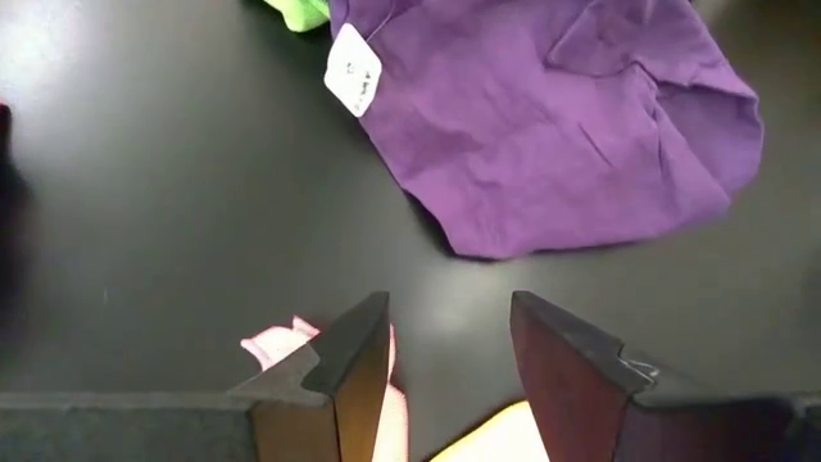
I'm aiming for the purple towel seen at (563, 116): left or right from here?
right
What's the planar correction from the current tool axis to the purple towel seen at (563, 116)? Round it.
right 7 centimetres, up 4 centimetres
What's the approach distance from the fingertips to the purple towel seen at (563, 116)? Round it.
15 centimetres
